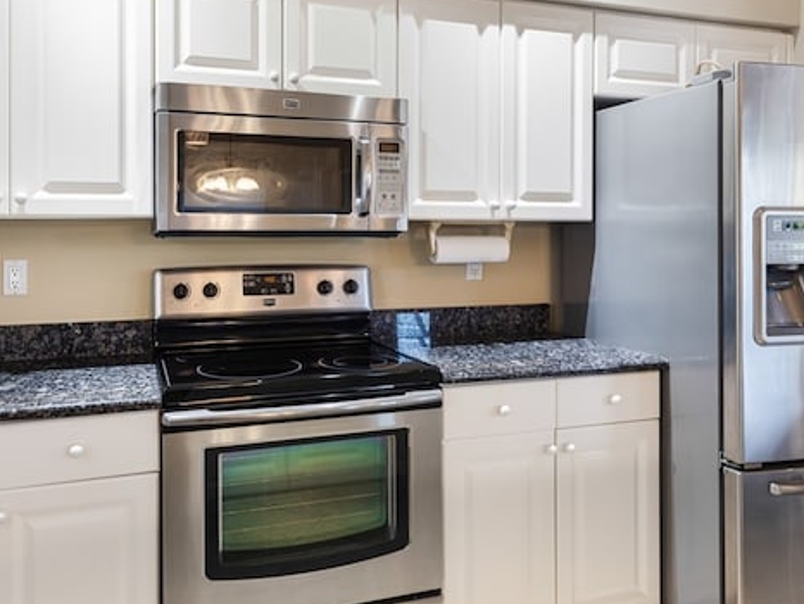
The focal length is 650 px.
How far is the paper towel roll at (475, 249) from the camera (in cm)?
246.1
